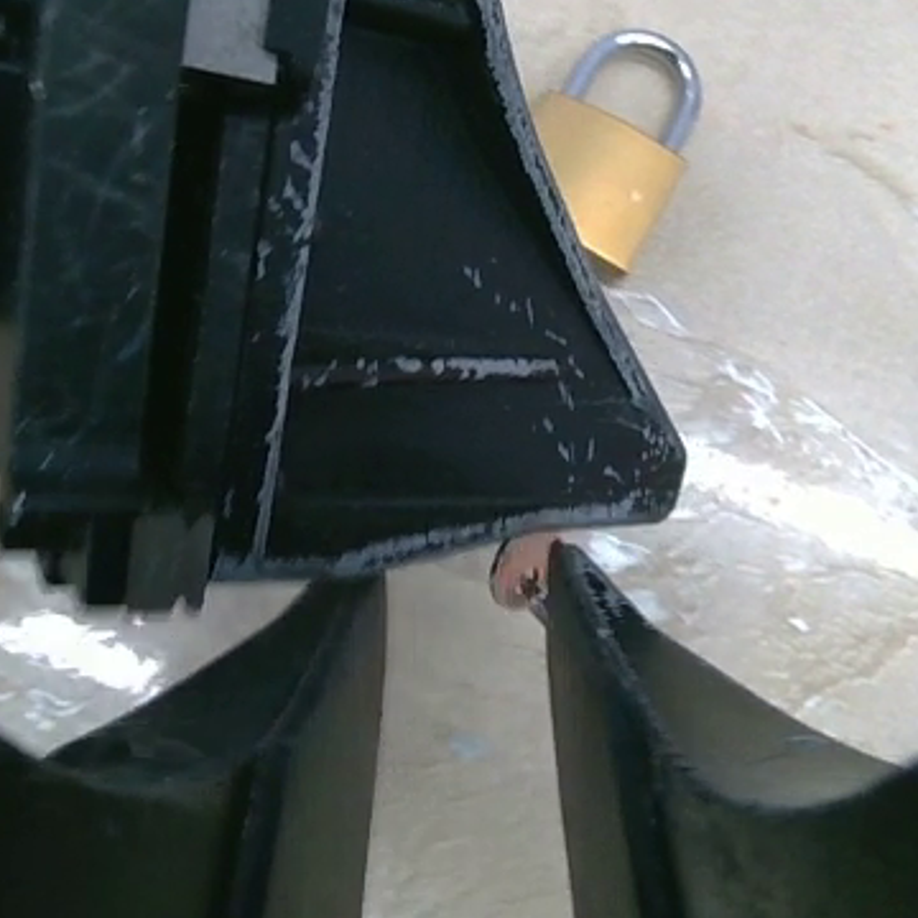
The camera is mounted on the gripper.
Q: Lateral offset, tool tip to the brass padlock?
A: right 33 millimeters
